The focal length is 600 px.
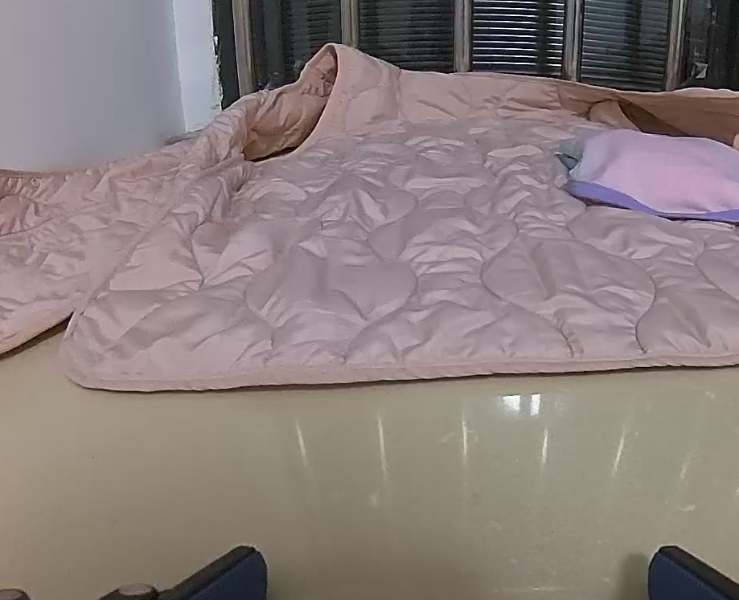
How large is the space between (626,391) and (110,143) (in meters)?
0.63

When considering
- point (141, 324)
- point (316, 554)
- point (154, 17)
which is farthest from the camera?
point (154, 17)

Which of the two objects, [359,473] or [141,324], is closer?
[359,473]

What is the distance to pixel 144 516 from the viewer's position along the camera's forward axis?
0.17 metres

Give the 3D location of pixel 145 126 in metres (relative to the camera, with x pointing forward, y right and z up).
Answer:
(0.728, -0.295, 0.234)

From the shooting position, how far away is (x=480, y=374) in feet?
0.74

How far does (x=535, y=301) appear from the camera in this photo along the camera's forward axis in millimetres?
259

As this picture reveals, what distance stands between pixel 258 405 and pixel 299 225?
0.533 feet

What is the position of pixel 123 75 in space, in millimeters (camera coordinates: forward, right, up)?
(659, -304, 283)

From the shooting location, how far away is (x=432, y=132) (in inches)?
23.07

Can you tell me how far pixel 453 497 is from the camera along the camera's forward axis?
171 millimetres

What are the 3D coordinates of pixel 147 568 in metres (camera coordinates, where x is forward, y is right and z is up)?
(0.155, -0.068, -0.075)

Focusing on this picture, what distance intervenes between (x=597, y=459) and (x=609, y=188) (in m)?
0.25

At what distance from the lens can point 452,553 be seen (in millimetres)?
152

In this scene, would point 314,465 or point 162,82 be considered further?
point 162,82

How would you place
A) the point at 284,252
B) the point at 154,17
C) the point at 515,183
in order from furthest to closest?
the point at 154,17 → the point at 515,183 → the point at 284,252

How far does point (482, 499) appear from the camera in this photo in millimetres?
169

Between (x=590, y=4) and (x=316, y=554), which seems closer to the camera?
(x=316, y=554)

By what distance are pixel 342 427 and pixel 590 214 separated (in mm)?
238

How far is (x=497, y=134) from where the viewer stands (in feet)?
1.85

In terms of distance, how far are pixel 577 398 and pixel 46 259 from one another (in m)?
0.36

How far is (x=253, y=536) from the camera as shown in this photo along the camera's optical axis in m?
0.16
